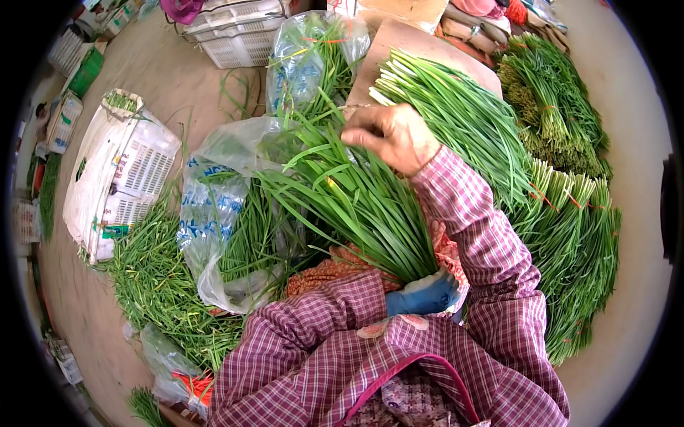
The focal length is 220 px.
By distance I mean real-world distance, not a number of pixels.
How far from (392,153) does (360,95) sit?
0.846 feet

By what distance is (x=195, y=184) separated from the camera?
576mm

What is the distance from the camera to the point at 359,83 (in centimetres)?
41.8

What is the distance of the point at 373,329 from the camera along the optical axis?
0.916 feet

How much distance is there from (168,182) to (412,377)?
3.493ft

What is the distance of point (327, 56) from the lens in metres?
0.480

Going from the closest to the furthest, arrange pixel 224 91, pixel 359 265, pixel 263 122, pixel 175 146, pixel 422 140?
pixel 422 140, pixel 359 265, pixel 263 122, pixel 175 146, pixel 224 91

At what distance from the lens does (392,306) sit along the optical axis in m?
0.348

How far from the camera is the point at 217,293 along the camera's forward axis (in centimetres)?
53.5

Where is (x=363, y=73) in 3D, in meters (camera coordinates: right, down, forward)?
(0.043, -0.301, 0.420)

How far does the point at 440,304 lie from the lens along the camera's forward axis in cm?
32.0

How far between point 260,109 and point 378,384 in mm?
943

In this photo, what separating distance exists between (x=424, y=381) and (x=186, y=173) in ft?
2.634

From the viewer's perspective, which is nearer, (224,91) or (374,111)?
(374,111)

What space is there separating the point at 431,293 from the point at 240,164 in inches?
19.58

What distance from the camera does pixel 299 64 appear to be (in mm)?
484

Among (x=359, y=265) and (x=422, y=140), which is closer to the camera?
(x=422, y=140)

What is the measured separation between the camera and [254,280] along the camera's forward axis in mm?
642

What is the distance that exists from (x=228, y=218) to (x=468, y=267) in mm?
598

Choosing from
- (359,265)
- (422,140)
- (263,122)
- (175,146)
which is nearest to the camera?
(422,140)

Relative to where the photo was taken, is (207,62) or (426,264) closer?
(426,264)

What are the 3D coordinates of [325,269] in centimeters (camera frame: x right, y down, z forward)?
(-4.1, 13.1, 45.9)

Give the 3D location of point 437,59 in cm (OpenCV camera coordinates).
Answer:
(25.4, -40.6, 45.4)
